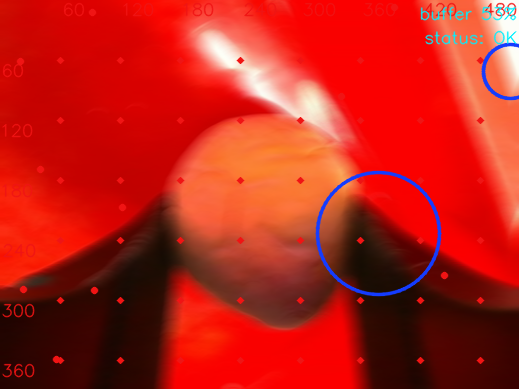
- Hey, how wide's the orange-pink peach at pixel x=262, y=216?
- My estimate is 55 mm.
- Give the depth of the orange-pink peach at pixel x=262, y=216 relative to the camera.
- Approximately 113 mm.
